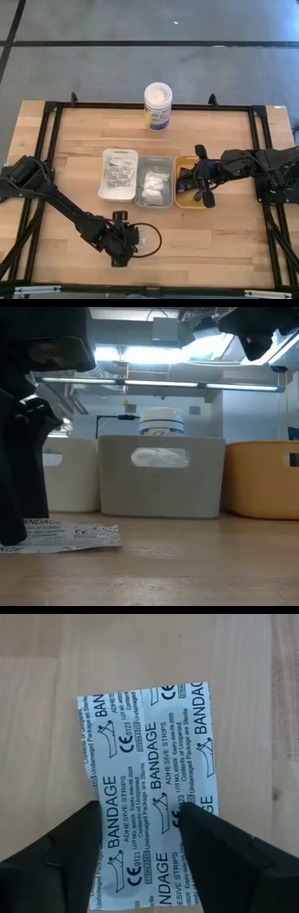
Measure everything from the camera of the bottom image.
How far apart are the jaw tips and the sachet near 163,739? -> 3.2cm.
